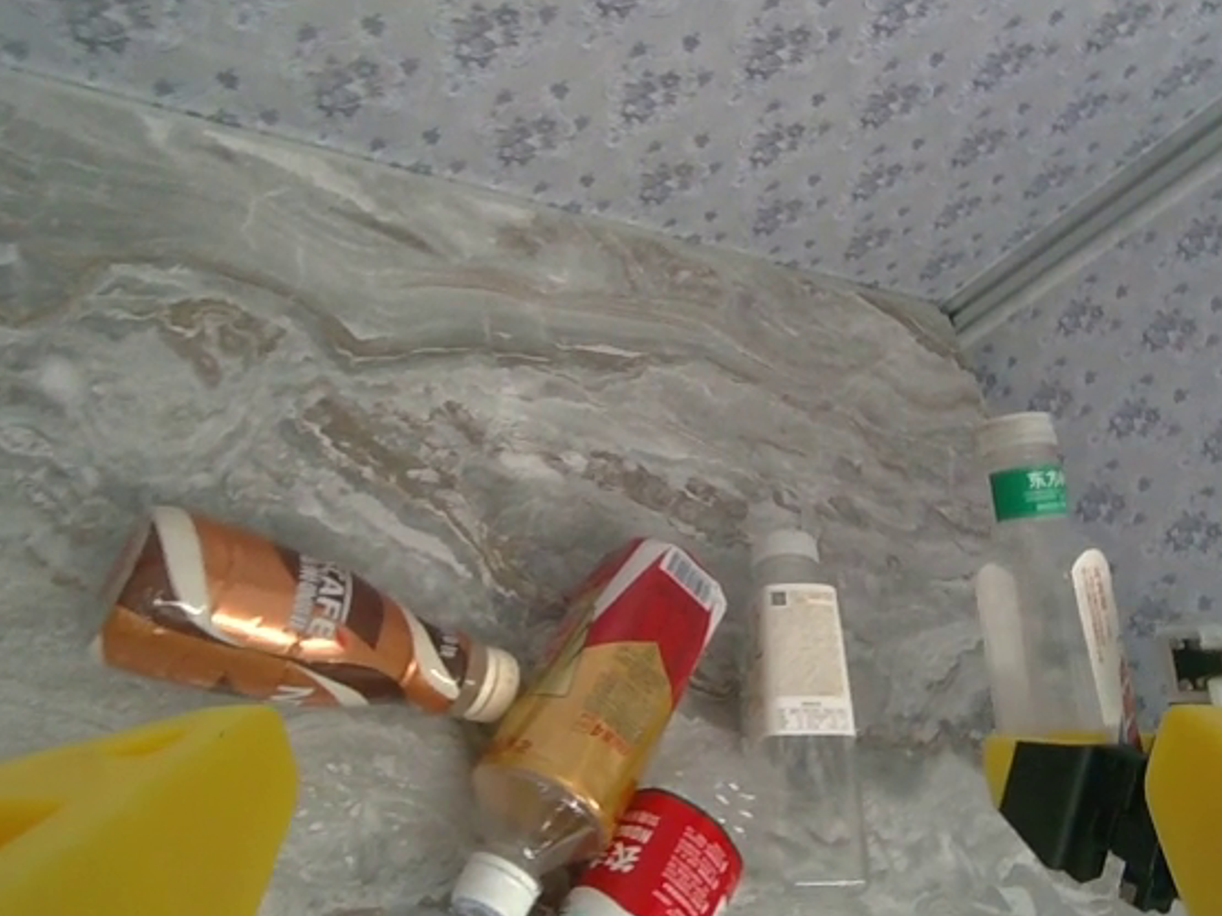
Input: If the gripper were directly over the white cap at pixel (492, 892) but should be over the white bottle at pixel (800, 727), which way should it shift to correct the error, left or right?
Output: right
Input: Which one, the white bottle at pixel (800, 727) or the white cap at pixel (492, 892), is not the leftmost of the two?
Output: the white bottle
